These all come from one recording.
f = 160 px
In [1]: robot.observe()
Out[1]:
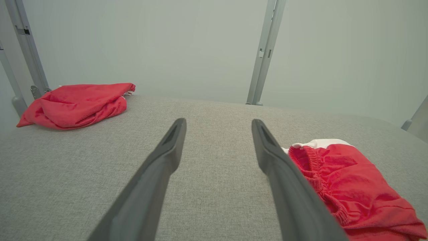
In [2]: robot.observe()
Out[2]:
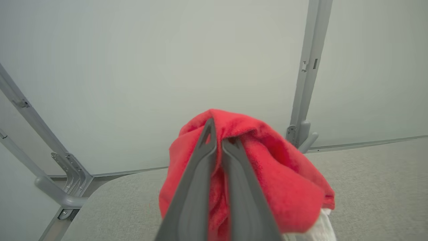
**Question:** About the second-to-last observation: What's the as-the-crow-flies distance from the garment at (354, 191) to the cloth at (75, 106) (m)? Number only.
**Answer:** 0.489

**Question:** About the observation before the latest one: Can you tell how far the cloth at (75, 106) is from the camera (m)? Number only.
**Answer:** 0.322

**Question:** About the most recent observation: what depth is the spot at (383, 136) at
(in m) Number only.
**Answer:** 0.702

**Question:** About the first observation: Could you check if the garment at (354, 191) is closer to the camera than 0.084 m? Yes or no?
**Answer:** no

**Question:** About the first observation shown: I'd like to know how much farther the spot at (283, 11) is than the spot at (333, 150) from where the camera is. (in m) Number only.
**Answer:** 0.392

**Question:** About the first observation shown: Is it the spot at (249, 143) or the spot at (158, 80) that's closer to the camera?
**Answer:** spot at (249, 143)

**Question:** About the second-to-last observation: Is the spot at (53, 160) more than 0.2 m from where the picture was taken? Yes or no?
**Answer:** yes

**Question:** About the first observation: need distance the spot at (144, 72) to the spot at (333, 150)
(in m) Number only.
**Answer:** 0.752

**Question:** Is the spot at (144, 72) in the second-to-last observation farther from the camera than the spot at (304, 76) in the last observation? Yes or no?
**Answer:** yes

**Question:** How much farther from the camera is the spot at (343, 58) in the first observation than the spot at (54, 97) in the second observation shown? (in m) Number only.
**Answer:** 0.176

